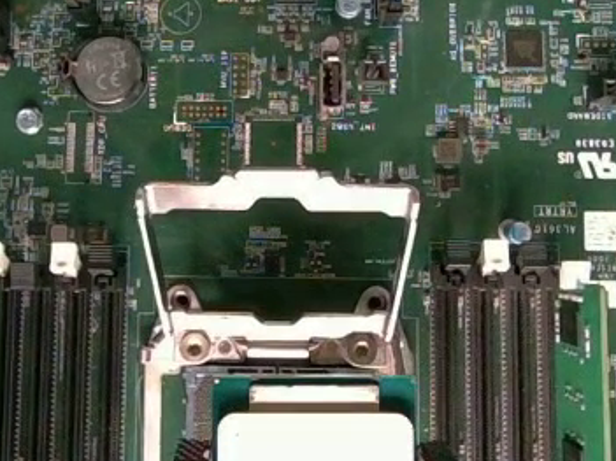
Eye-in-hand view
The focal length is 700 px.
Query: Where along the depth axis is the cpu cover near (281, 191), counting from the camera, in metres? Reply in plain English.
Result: The cpu cover near (281, 191) sits about 0.150 meters away.
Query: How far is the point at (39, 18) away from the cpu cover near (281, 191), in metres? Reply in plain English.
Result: roughly 0.107 meters
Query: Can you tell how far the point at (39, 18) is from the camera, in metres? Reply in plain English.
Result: Close to 0.201 meters.
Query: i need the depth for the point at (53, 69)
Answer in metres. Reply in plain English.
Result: Looks like 0.201 meters.
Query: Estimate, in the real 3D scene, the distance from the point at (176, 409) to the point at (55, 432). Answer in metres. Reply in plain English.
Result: They're about 0.035 meters apart.
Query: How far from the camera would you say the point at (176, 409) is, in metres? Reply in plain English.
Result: Approximately 0.199 meters.
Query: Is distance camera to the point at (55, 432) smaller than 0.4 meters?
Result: yes
